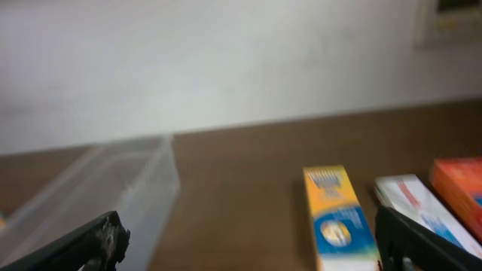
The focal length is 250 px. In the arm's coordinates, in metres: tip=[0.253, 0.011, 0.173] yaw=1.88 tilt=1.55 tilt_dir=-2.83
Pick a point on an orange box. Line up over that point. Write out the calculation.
Orange box: pixel (457, 172)
Spot straight below the gripper: below the image
Gap right in the image ~ 0.253 m
Gap up in the image ~ 0.186 m
Image right, in the arm's axes = (cos(yaw), sin(yaw)) = (cos(1.88), sin(1.88)) = (-0.304, 0.953)
Image up, in the arm's axes = (-sin(yaw), cos(yaw)) = (-0.953, -0.304)
Move = gap right * image right + gap up * image up = 0.253 * (-0.304, 0.953) + 0.186 * (-0.953, -0.304) = (-0.254, 0.185) m
Target = tip + move = (0.253, 0.011) + (-0.254, 0.185) = (-0.001, 0.196) m
Distance to move = sqrt((-0.254)**2 + 0.185**2) = 0.314 m
Lined up already (within 0.02 m)? 0.314 >= 0.02, so no
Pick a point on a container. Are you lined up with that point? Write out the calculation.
Container: pixel (121, 179)
Spot straight below the gripper: below the image
Gap right in the image ~ -0.250 m
Gap up in the image ~ 0.298 m
Image right, in the arm's axes = (cos(yaw), sin(yaw)) = (cos(1.88), sin(1.88)) = (-0.304, 0.953)
Image up, in the arm's axes = (-sin(yaw), cos(yaw)) = (-0.953, -0.304)
Move = gap right * image right + gap up * image up = -0.250 * (-0.304, 0.953) + 0.298 * (-0.953, -0.304) = (-0.208, -0.329) m
Target = tip + move = (0.253, 0.011) + (-0.208, -0.329) = (0.045, -0.318) m
Distance to move = sqrt((-0.208)**2 + (-0.329)**2) = 0.389 m
Lined up (within 0.02 m)? 0.389 >= 0.02, so no
